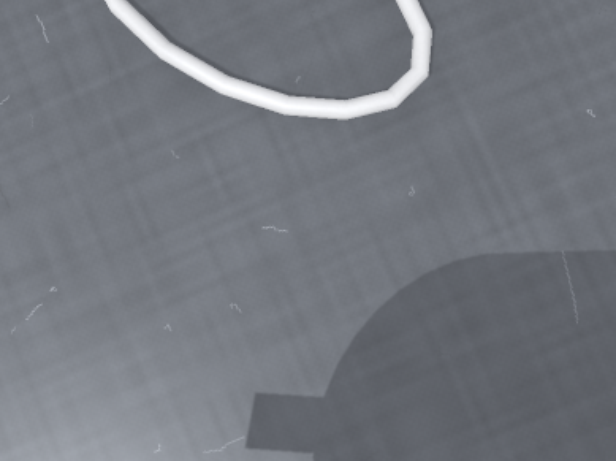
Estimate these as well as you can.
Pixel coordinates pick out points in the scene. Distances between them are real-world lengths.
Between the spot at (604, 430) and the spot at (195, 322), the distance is 9.8 centimeters.
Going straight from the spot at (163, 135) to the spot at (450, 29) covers 7.4 centimeters.
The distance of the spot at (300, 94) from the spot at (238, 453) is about 8.9 centimeters.
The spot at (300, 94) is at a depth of 19.1 centimeters.
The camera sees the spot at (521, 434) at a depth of 18.0 centimeters.
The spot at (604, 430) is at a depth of 18.1 centimeters.
